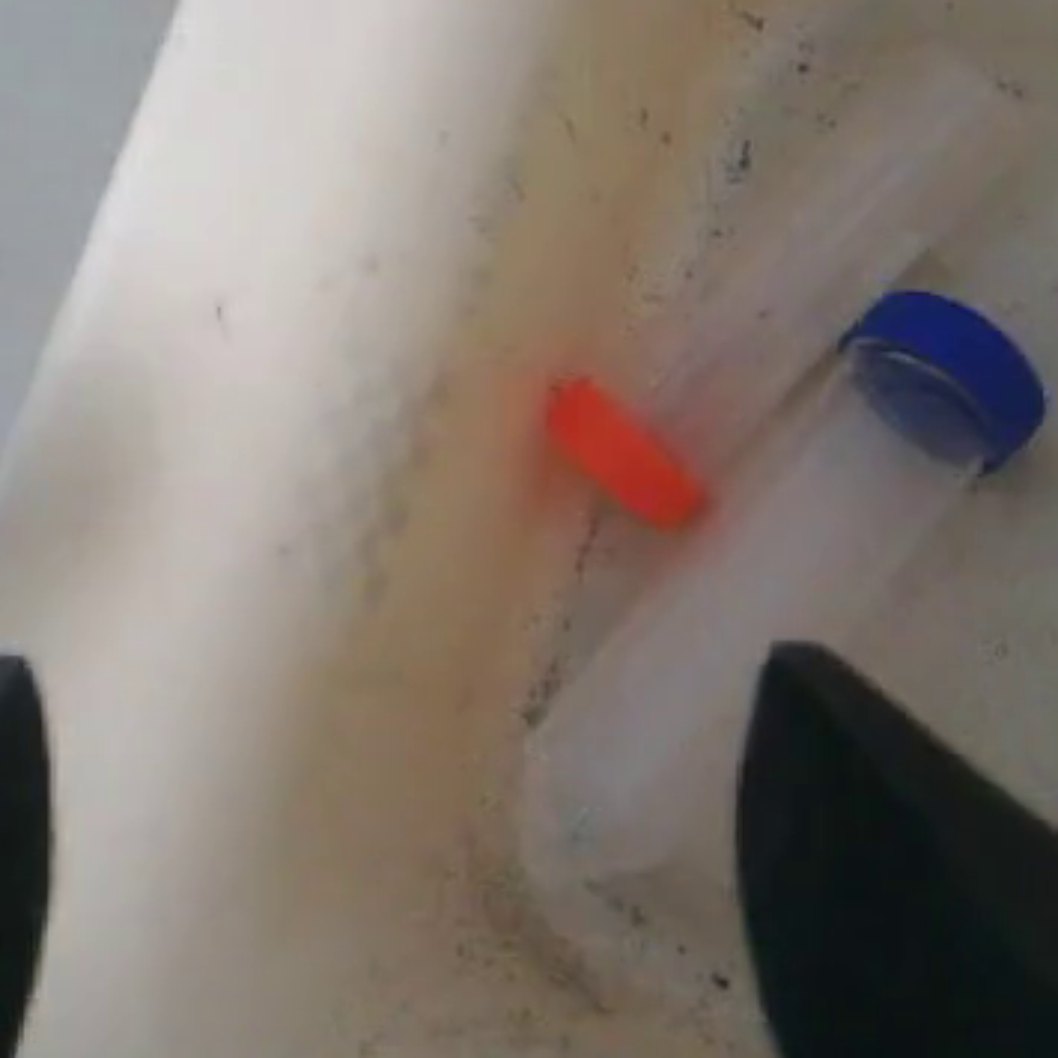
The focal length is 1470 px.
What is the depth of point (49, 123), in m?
0.442
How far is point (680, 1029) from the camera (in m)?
0.271
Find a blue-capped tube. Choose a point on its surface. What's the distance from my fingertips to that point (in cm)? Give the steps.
Where the fingertips would meet: at (395, 751), depth: about 12.0 cm
Blue-capped tube: at (949, 374), depth: about 26.3 cm
Ahead = object depth - fingertip depth = 26.3 - 12.0 = 14.3 cm
Right of the fingertips: about 9.8 cm
Down from the fingertips: about -3.0 cm
Total distance = sqrt(ahead^2 + right^2 + down^2) = sqrt(14.3^2 + 9.8^2 + (-3.0)^2) = 17.6 cm
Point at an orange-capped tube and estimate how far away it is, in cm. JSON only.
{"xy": [621, 454], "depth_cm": 29.2}
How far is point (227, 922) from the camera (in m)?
0.236
